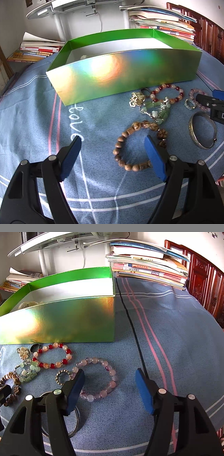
- What's the distance to the spot at (35,151) from the camera position, in centimeters? Format: JSON
- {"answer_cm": 12.6}
- Check which of the spot at (116,19) and the gold charm located at (137,100) is farther from the camera. Format: JSON
- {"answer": "spot at (116,19)"}
- which one closer to camera, the spot at (28,67) or the spot at (132,67)? Format: JSON
- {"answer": "spot at (132,67)"}
- How far does the shiny green box located at (121,74) lie from the point of view of this shot, in centimeters? Format: JSON
- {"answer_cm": 14.5}
- What's the range from the camera to the spot at (111,154), in centimeters? Format: JSON
- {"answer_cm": 11.9}
- Estimate the camera's range to the spot at (141,97). Measure in centimeters. Format: JSON
- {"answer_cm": 15.1}
- Report the depth value at the spot at (25,118). Measure in centimeters. Format: JSON
- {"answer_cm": 17.2}
- Determine the distance from the gold charm located at (137,100) to the spot at (141,97). Measure in centimeters. Format: JSON
- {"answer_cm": 0.7}
